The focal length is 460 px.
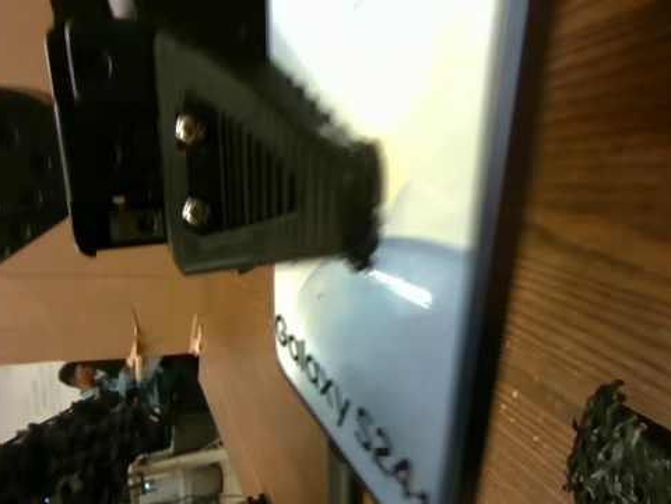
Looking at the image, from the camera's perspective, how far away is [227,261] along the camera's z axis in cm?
11.0

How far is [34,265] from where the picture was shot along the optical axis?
721 mm

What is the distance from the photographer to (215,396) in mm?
734

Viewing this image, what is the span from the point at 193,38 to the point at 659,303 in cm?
16.2

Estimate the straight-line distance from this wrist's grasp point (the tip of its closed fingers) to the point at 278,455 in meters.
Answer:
0.42

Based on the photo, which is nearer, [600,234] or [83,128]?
[83,128]

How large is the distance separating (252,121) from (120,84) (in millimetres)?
56

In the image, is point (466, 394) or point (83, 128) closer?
point (466, 394)

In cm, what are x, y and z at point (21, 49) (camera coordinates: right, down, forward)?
(-43.7, -28.2, 65.1)

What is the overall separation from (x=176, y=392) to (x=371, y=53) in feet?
11.11

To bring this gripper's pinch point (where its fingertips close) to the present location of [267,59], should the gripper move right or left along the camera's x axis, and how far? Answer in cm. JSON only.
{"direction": "left", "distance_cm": 2.1}

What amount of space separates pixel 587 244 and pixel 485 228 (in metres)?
0.14

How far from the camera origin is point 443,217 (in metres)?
0.06

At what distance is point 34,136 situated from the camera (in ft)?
0.57

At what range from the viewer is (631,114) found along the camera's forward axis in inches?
6.17

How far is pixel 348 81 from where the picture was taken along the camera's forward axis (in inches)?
3.02

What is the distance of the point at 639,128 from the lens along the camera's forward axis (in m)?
0.15

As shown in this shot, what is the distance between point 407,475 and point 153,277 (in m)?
0.80

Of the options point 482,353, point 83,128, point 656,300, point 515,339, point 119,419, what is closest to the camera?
point 482,353

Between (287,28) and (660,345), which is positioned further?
(660,345)

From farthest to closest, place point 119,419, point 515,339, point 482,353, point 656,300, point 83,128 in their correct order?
point 515,339 → point 656,300 → point 83,128 → point 119,419 → point 482,353

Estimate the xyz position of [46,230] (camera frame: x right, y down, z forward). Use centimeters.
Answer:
(-11.5, -0.9, 18.6)

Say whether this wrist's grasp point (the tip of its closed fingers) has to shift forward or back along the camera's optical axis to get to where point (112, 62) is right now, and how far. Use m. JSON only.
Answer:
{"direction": "forward", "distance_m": 0.025}

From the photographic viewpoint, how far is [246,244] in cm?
10.1

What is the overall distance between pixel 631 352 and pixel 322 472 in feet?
0.97

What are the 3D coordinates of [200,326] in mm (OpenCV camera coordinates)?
(-251, 140, 865)

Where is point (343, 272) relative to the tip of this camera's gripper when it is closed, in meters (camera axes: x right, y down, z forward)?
(-0.004, -0.031, -0.008)
